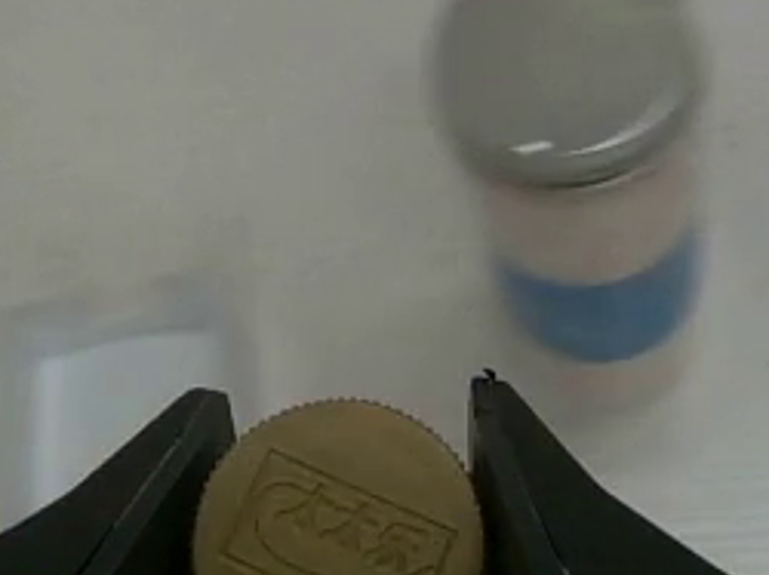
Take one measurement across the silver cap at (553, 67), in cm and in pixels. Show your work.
True size ~ 5.5 cm
Opposite edges: (434, 94), (696, 35)
Apparent size = sqrt((696 - 434)**2 + (94 - 35)**2) = 269 px
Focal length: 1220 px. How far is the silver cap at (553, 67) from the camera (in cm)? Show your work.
Depth = focal length * true size / apparent size = 1220 * 5.5 / 269 = 24.9 cm
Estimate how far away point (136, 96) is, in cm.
46.6
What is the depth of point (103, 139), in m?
0.461
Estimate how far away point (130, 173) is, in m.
0.451
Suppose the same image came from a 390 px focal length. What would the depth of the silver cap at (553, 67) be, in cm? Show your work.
Depth = focal length * true size / apparent size = 390 * 5.5 / 269 = 8.0 cm
